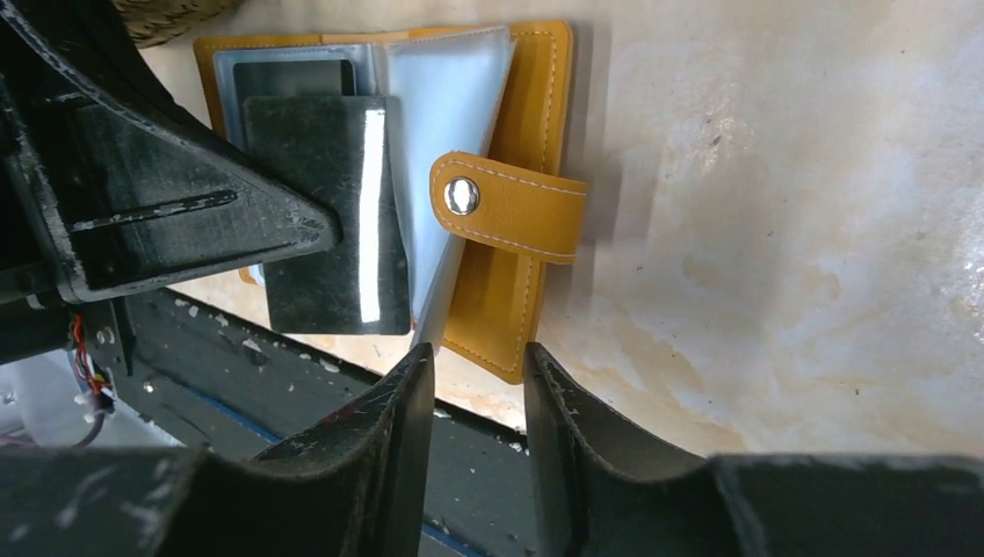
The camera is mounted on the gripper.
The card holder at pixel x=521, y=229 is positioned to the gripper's right.
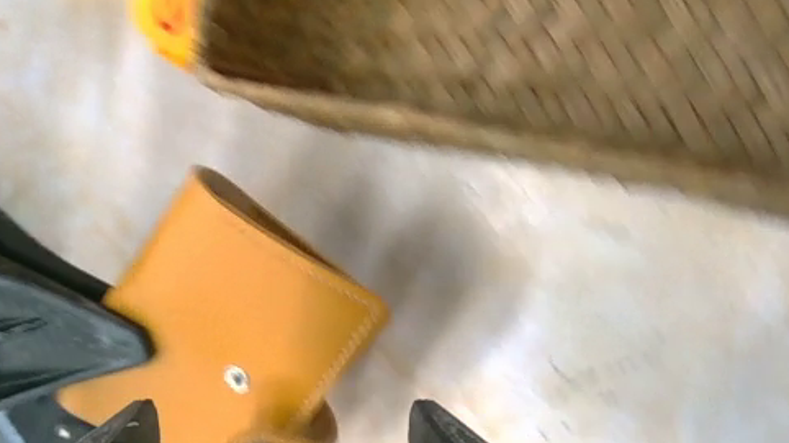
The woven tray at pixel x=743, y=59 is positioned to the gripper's right.
